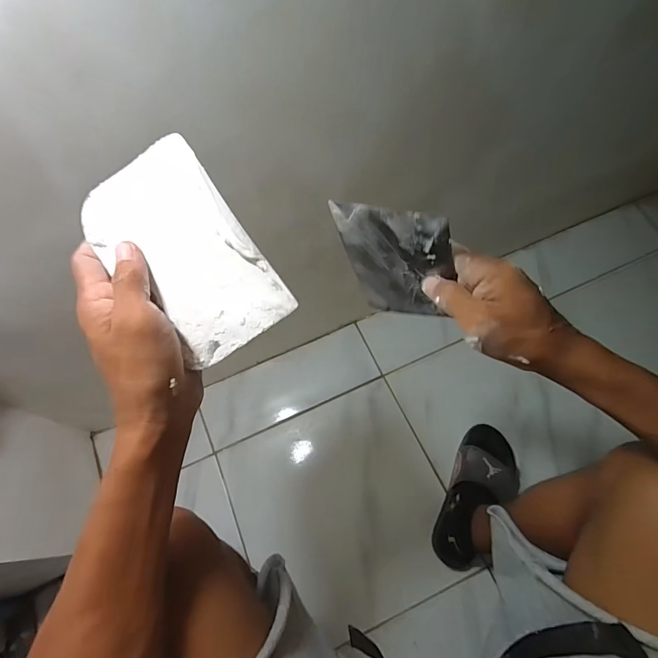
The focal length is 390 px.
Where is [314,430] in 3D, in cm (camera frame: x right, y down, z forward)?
(-3.2, 21.9, 83.1)

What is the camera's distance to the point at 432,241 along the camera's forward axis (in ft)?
0.942

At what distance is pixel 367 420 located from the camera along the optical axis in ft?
2.703

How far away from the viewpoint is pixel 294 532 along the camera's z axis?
746 mm

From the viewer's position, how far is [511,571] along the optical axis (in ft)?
1.416

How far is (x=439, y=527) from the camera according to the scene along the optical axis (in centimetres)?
71.5

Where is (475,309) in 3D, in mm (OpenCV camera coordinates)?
(104, -13, 277)

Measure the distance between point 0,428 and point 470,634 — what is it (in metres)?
0.845

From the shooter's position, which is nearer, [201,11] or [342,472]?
[201,11]

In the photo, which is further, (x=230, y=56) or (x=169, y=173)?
(x=230, y=56)

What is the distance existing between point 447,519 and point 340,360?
14.75 inches

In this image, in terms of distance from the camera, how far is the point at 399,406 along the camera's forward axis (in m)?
0.836

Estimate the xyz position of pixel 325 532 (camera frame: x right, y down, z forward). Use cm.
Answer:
(-0.8, 39.3, 74.5)

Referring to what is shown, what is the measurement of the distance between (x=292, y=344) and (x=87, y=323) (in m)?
0.629

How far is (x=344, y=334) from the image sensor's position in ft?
2.938

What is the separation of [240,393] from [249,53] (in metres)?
0.630

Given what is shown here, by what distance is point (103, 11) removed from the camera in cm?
30.1

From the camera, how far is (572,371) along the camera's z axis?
28.1 centimetres

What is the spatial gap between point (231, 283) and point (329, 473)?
62.0 cm

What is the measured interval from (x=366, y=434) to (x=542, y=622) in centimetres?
46.0

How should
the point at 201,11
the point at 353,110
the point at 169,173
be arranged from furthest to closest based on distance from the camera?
the point at 353,110, the point at 201,11, the point at 169,173

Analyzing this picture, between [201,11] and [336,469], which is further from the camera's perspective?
[336,469]

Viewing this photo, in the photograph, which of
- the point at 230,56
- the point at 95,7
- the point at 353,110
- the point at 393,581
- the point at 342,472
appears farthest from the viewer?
the point at 342,472
